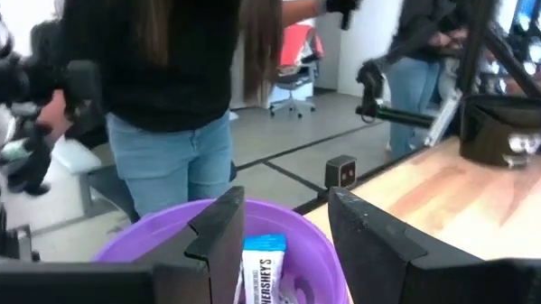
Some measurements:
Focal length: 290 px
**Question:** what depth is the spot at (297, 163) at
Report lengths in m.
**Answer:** Somewhere near 2.718 m.

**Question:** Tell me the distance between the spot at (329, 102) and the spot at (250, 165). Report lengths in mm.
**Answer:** I get 2785 mm.

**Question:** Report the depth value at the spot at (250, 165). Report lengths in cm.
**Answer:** The depth is 267.9 cm.

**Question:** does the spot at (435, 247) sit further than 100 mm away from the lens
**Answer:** No

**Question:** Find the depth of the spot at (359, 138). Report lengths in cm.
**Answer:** 336.2 cm or so.

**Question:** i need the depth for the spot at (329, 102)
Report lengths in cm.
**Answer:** Depth: 501.3 cm.

